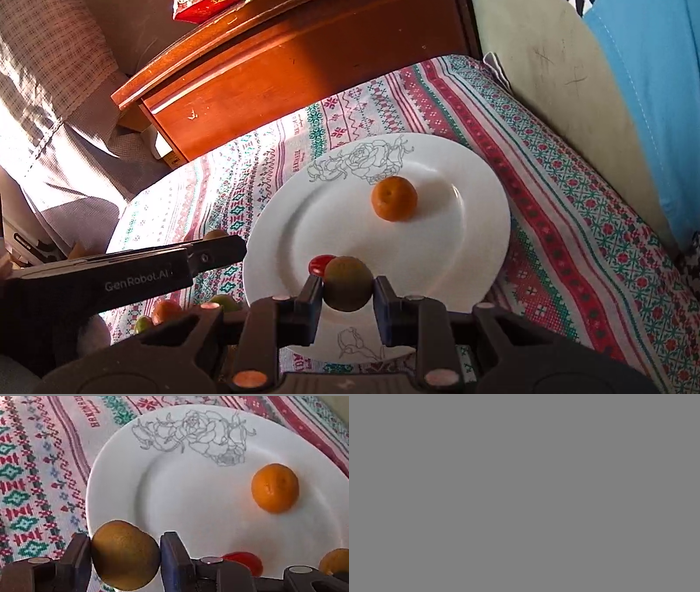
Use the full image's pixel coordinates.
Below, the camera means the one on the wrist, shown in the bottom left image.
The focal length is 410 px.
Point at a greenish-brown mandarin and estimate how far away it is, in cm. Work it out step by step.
Position in the image: (125, 553)
Edges: (107, 583), (140, 529)
Size in the image = √((140 − 107)² + (583 − 529)²) = 63 px
Actual size ≈ 2.3 cm
Depth = focal length × actual size ÷ size in the image = 410 × 2.3 ÷ 63 = 15.0 cm
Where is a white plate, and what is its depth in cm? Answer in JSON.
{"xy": [183, 482], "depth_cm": 26.5}
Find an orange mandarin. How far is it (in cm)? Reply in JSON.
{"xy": [275, 486], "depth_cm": 24.5}
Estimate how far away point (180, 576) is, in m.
0.105
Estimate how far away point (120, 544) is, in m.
0.141
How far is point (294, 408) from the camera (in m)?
0.352
